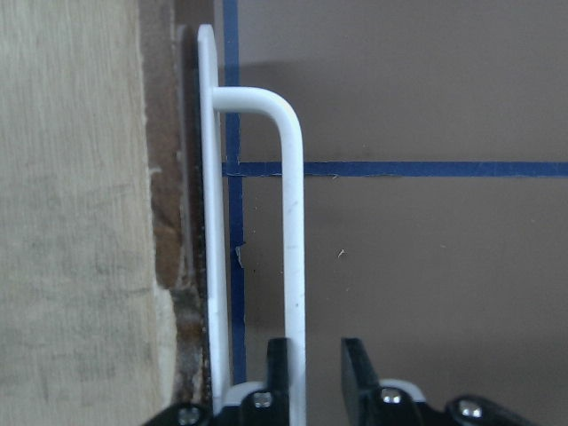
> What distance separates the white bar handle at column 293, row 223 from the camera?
Approximately 0.145 meters.
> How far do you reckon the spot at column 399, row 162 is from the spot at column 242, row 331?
Approximately 0.164 meters.
